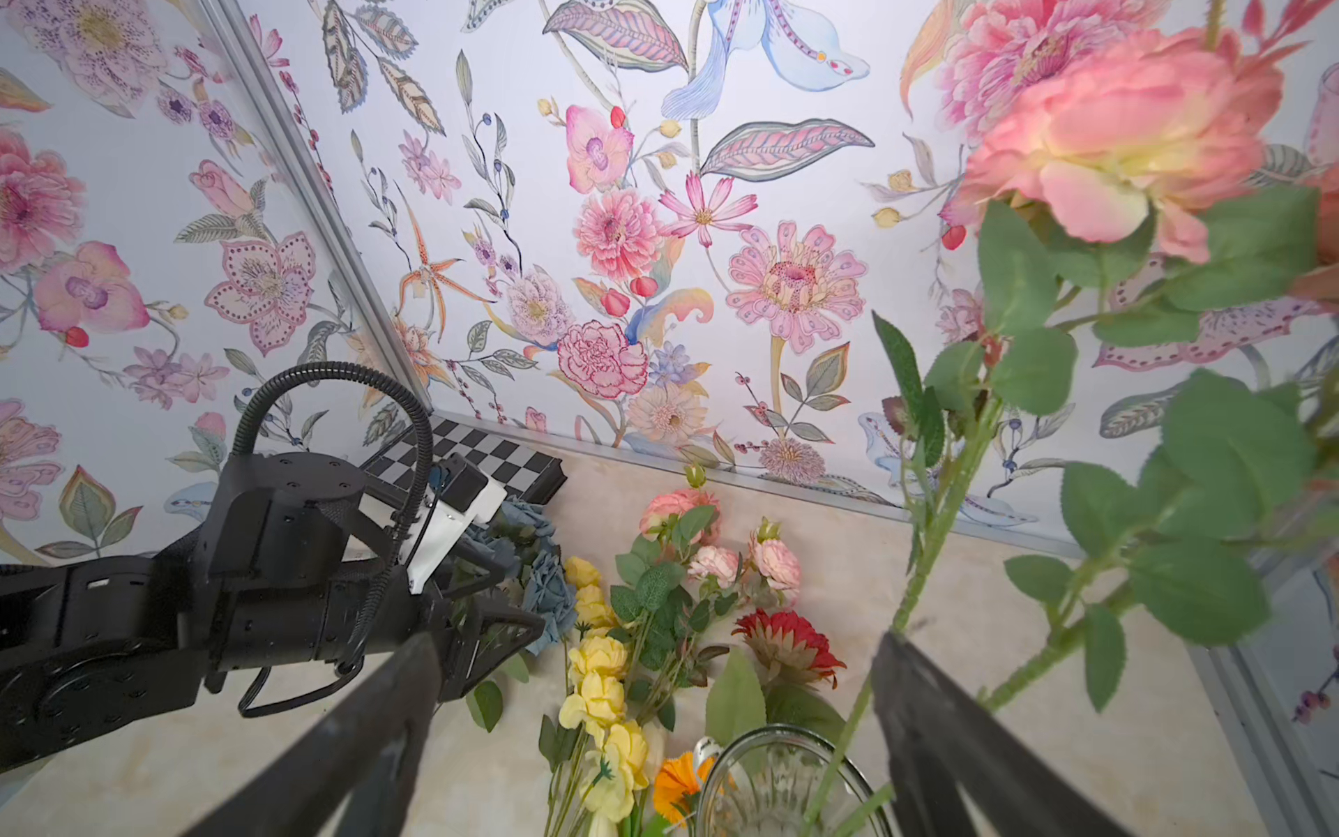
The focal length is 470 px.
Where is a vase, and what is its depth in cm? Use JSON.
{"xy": [769, 768], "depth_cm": 27.4}
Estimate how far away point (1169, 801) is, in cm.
38.6
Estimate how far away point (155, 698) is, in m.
0.232
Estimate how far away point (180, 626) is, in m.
0.241
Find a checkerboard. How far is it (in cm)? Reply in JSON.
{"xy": [532, 475], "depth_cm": 71.1}
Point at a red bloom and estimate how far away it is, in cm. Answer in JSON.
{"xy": [788, 646], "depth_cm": 44.8}
